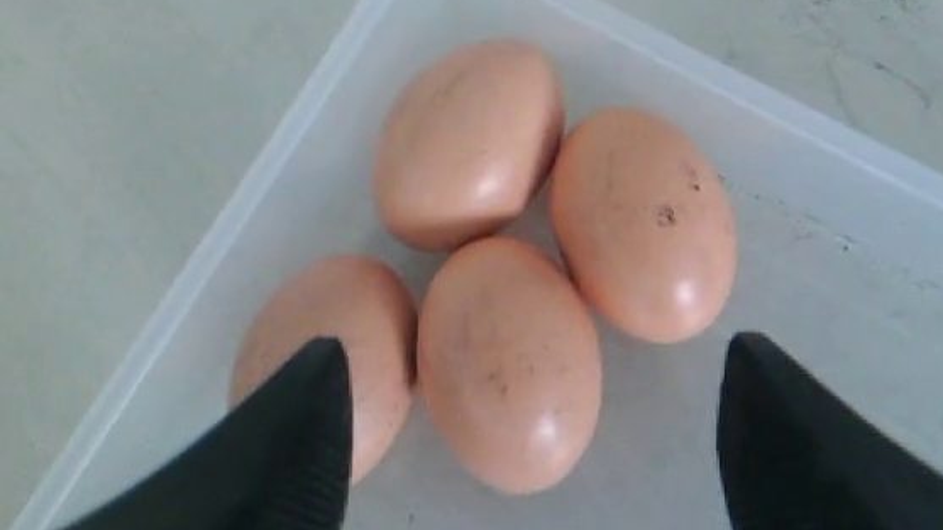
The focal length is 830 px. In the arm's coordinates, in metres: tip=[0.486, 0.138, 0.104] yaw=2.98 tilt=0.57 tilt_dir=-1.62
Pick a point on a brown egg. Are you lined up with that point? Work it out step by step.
Brown egg: at (510, 358)
Spot straight below the gripper: (551, 378)
Error right in the picture ≈ -0.009 m
Error up in the picture ≈ 0.005 m
Picture right, in the arm's axes = (cos(yaw), sin(yaw)) = (cos(2.98), sin(2.98)) = (-0.987, 0.161)
Picture up, in the arm's axes = (-sin(yaw), cos(yaw)) = (-0.161, -0.987)
Move = error right × picture right + error up × picture up = -0.009 × (-0.987, 0.161) + 0.005 × (-0.161, -0.987) = (0.008, -0.006) m
Target = tip + move = (0.486, 0.138) + (0.008, -0.006) = (0.494, 0.132) m
Distance to move = √(0.008² + (-0.006)²) = 0.010 m
Lined up (within 0.02 m)? 0.010 < 0.02, so yes
